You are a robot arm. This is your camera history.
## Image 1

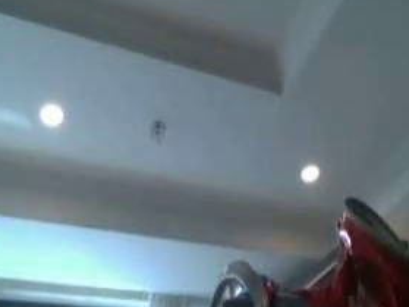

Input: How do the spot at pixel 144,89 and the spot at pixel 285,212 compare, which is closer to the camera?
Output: spot at pixel 144,89
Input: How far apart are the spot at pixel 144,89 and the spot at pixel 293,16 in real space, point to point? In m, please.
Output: 0.8
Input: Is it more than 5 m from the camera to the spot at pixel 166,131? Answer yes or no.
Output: no
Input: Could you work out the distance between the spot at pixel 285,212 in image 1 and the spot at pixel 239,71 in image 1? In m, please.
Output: 1.3
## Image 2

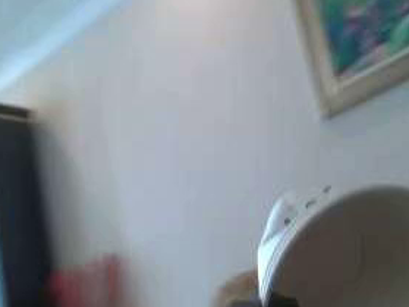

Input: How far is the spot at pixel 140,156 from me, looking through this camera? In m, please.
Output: 2.7
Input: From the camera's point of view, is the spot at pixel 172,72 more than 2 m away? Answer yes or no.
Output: yes
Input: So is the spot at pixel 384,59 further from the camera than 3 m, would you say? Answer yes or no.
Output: no
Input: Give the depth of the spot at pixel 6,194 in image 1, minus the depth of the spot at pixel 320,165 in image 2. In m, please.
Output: 0.6
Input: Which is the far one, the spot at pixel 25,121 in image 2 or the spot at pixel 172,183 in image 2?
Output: spot at pixel 25,121 in image 2
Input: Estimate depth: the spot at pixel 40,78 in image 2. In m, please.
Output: 3.1
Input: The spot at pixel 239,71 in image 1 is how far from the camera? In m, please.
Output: 2.5
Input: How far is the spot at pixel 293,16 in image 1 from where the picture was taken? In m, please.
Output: 2.3
